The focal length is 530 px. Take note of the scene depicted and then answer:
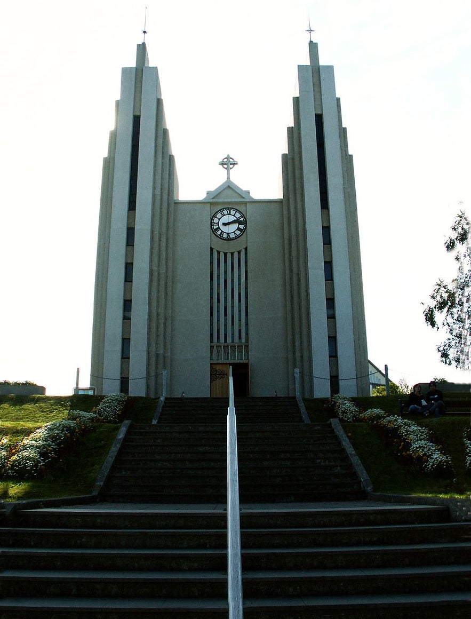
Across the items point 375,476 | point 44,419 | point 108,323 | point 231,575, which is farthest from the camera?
point 108,323

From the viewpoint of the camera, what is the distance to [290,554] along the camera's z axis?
561cm

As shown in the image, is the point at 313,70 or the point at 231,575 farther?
the point at 313,70

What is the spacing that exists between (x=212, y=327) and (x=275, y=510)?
18364 mm

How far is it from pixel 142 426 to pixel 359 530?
25.2ft

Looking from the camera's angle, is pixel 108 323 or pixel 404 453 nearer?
pixel 404 453

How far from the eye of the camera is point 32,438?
36.3 ft

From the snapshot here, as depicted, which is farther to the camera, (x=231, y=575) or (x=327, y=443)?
(x=327, y=443)

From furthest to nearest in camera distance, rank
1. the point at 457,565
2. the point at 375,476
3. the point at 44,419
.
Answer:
the point at 44,419
the point at 375,476
the point at 457,565

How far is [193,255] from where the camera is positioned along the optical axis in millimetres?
25719

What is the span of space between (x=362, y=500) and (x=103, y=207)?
2033 centimetres

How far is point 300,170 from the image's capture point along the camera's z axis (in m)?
25.2

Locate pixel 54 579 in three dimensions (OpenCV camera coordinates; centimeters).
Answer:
(-181, 269, 524)

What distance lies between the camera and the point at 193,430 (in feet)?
41.2

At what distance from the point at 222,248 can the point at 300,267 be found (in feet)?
13.8

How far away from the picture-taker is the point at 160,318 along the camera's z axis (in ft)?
77.8

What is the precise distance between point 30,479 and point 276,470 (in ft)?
15.4

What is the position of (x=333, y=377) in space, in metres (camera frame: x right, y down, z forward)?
(4.24, 2.92, 22.70)

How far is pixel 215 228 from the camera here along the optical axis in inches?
1030

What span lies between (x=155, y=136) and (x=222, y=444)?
18.0 meters

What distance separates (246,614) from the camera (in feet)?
15.4

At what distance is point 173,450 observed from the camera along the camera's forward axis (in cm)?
1138

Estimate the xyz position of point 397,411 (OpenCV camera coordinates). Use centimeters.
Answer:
(480, 302, 1559)
